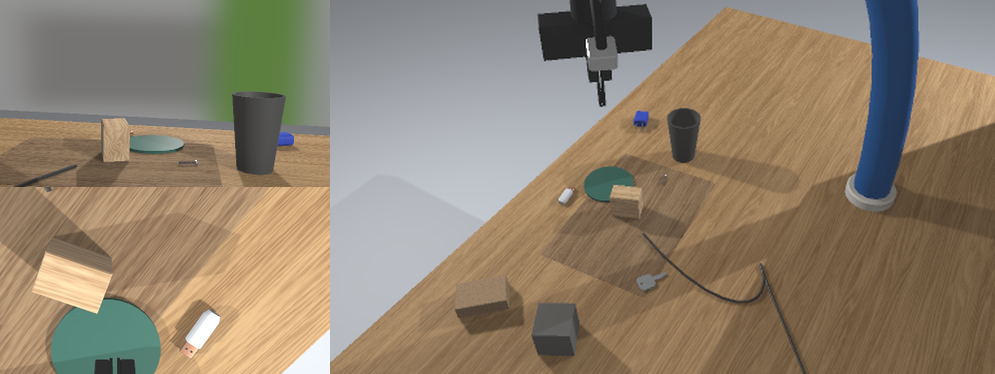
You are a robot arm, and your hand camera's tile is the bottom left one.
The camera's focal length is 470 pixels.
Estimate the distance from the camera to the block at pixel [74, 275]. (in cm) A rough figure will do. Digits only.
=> 35
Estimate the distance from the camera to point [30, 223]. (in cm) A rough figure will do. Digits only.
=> 38
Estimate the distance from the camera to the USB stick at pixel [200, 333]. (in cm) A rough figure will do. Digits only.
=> 42
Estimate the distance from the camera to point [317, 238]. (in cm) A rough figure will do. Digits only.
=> 42
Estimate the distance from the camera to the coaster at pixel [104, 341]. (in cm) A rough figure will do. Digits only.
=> 42
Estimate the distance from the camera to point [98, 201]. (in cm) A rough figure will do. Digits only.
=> 38
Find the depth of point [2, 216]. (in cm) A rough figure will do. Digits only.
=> 38
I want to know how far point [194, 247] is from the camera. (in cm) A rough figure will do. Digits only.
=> 40
